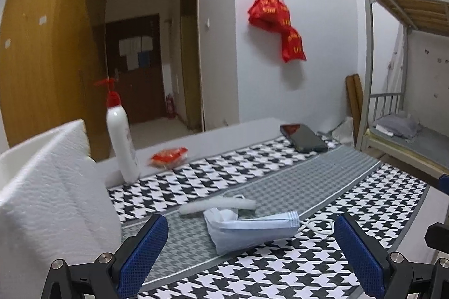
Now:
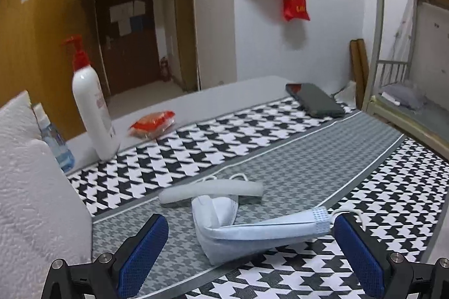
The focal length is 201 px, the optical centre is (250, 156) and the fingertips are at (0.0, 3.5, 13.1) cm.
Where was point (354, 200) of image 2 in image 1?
[327, 212]
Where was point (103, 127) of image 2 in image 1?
[130, 156]
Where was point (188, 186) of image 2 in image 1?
[200, 202]
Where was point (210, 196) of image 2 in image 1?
[218, 209]
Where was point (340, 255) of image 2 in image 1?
[313, 249]
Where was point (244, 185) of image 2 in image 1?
[242, 201]
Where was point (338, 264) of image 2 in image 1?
[311, 255]
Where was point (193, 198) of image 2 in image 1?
[205, 210]
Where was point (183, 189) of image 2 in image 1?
[197, 204]
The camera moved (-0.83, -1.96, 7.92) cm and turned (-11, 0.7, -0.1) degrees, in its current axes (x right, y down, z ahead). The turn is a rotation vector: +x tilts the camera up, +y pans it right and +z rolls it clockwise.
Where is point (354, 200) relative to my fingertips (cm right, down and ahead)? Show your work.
Same point in image 1: (327, 212)
Lens distortion: too large to triangulate
Estimated depth: about 19.6 cm
Right of the camera: about 11.4 cm
Down from the camera: about 4.8 cm
From the fingertips = (right, down, depth) - fingertips = (11.4, 4.8, 19.6) - (0.0, 3.5, 13.1) = (11.4, 1.3, 6.5) cm
Would closing now pinch that exact spot? no
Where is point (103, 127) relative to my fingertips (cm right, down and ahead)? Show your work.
Same point in image 1: (130, 156)
Lens distortion: too large to triangulate
Estimated depth: about 23.5 cm
Right of the camera: about -21.6 cm
Down from the camera: about -4.3 cm
From the fingertips = (right, down, depth) - fingertips = (-21.6, -4.3, 23.5) - (0.0, 3.5, 13.1) = (-21.6, -7.8, 10.4) cm
Would closing now pinch that exact spot? no
